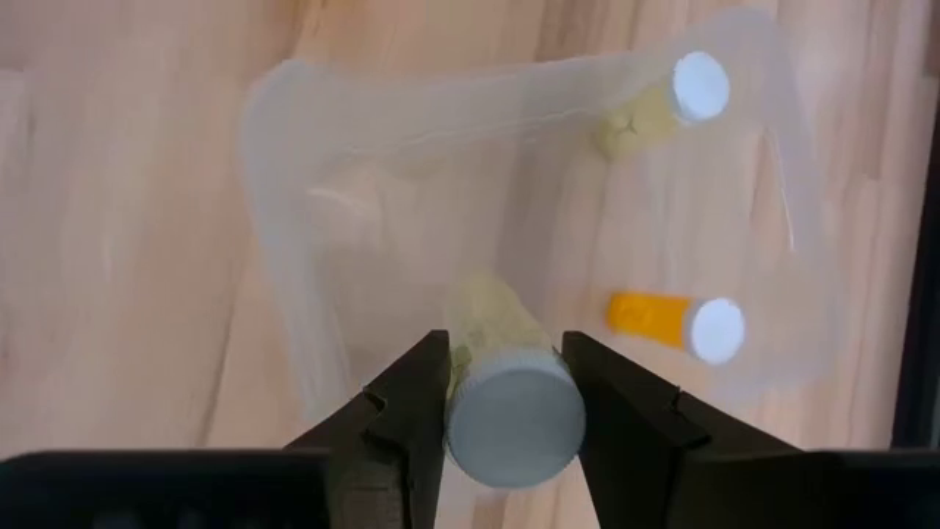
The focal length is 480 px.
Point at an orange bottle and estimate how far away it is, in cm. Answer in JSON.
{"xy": [676, 324], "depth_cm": 20.2}
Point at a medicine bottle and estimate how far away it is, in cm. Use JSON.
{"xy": [507, 419], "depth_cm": 8.5}
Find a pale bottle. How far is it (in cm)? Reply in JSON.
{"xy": [669, 103], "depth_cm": 20.0}
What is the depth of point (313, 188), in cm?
21.8
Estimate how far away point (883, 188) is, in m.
0.32
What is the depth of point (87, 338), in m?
0.19
